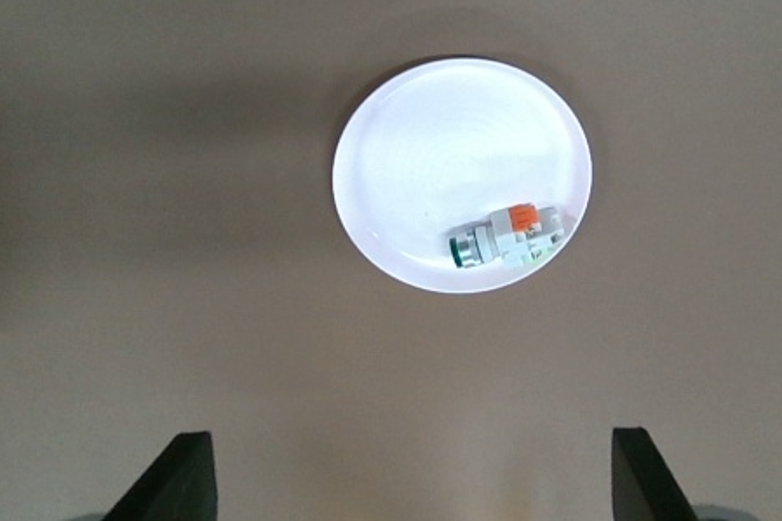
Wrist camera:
Vertical misalignment, gripper frame, to the pink plate at pixel [462, 152]: how much and which way?
Answer: up 2.1 inches
The pink plate at pixel [462, 152], left or right of the fingertips, and how much?
Answer: right 0.7 inches
How far ahead along the tool axis is the pink plate at pixel [462, 152] from the TCP?
Answer: 12.9 inches
